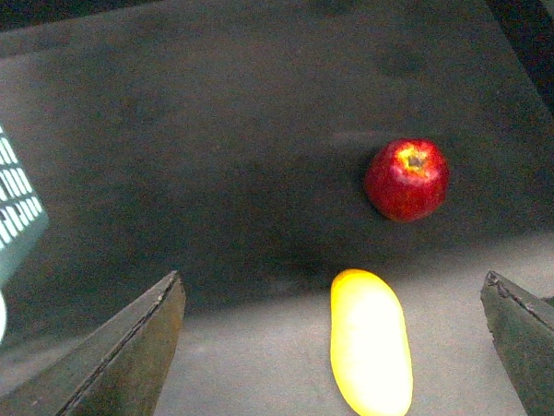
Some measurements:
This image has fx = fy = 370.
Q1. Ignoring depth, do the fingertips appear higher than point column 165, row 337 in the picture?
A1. Yes

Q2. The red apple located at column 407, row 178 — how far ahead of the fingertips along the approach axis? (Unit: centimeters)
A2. 19.8 cm

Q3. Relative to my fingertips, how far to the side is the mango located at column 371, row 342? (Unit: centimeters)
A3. Right: 4.9 cm

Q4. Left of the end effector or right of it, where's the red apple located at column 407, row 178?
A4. Right

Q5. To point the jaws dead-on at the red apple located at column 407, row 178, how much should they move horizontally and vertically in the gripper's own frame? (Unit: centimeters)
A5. Right: 8.5 cm, down: 6.8 cm

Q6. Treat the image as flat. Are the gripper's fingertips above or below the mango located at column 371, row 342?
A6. Above

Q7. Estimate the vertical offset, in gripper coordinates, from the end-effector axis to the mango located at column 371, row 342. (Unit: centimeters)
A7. Down: 16.2 cm

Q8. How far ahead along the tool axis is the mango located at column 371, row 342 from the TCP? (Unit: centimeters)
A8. 10.9 cm

